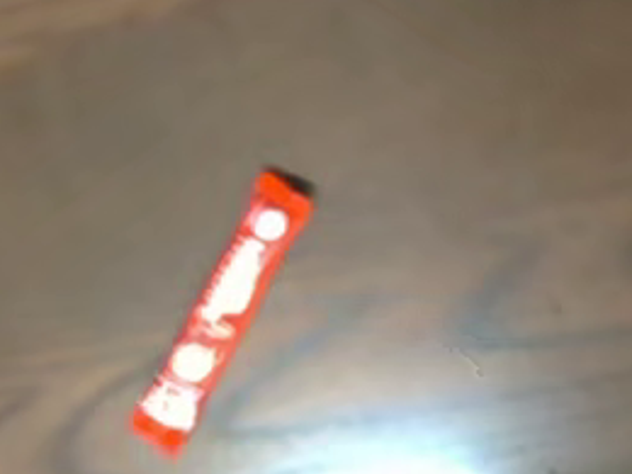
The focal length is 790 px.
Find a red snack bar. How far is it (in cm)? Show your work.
Position in the image: (275, 215)
Opposite edges: (153, 442), (291, 182)
Span in the image = √((291 - 153)² + (442 - 182)²) = 294 px
Physical span ≈ 15.7 cm
Depth = focal length · physical span / span in the image = 790 · 15.7 / 294 = 42.2 cm
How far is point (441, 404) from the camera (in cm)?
40.2
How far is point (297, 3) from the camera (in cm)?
41.0
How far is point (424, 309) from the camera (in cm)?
40.2
